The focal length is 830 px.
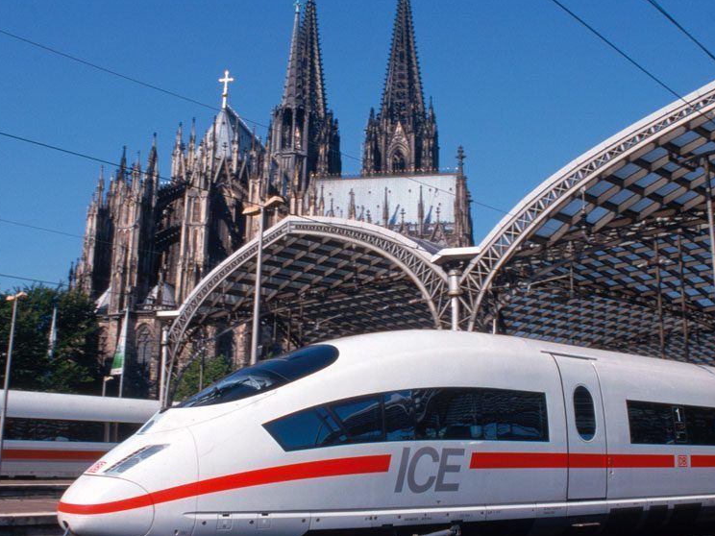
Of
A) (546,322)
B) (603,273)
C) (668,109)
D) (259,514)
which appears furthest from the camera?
(546,322)

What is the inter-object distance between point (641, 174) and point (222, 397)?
26469 mm

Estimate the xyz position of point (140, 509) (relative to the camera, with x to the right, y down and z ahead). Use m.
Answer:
(-2.32, 2.59, 8.84)

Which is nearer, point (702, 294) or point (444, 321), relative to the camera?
point (444, 321)

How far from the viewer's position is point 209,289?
152 ft

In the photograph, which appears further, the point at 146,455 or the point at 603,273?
the point at 603,273

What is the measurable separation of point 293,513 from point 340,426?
3.90 feet

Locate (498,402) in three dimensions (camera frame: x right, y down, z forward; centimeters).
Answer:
(197, 189, 1154)

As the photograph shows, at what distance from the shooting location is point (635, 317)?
173 ft

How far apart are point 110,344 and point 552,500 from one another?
235ft

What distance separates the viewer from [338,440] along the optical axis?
995 centimetres

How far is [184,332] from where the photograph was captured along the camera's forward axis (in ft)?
156

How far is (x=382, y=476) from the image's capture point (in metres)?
10.1

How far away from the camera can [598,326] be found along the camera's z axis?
54.4 meters

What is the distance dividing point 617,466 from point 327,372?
5408 millimetres

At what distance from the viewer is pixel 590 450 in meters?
12.5

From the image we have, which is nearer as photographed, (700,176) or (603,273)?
(700,176)

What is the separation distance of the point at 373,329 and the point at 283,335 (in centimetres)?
737

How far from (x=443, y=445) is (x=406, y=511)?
98cm

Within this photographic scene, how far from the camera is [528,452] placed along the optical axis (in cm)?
1157

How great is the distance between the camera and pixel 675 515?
45.3ft

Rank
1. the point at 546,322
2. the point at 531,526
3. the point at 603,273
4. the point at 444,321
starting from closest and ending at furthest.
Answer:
1. the point at 531,526
2. the point at 444,321
3. the point at 603,273
4. the point at 546,322

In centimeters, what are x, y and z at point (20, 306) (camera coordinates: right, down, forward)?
(-2357, 273, 5800)
